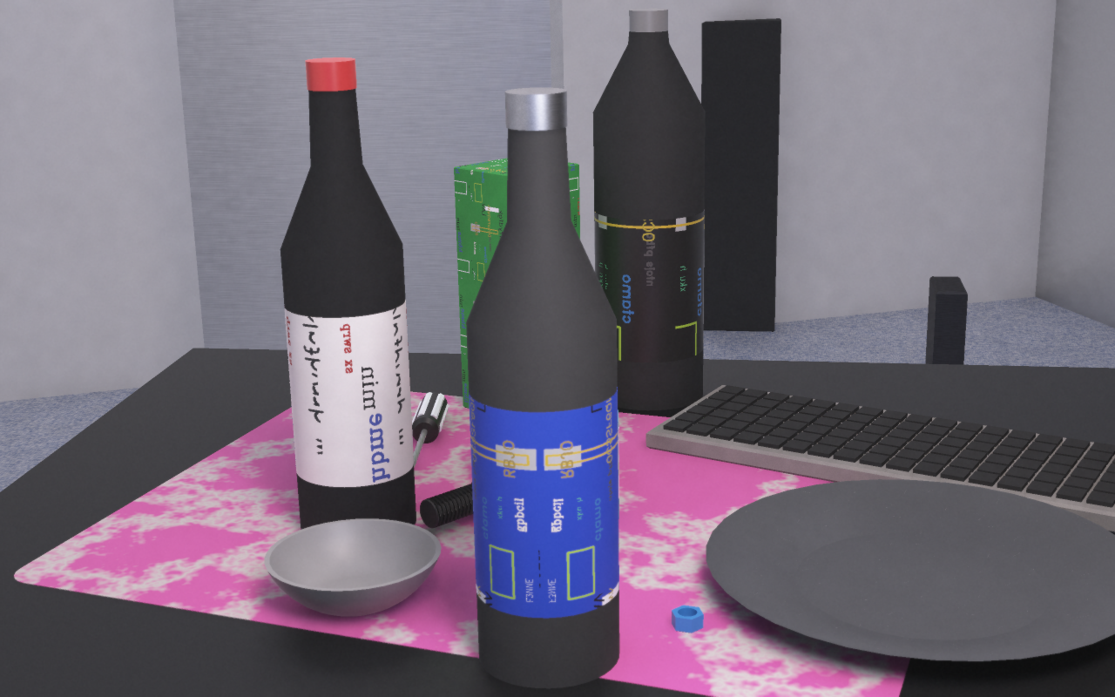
* **the plate near (920, 569) depth (from camera):** 89.0cm
* **closest between the bottle near (543, 426) and point (780, 507):** The bottle near (543, 426)
* **more distant of the nut near (687, 619) / the screwdriver near (429, 420):** The screwdriver
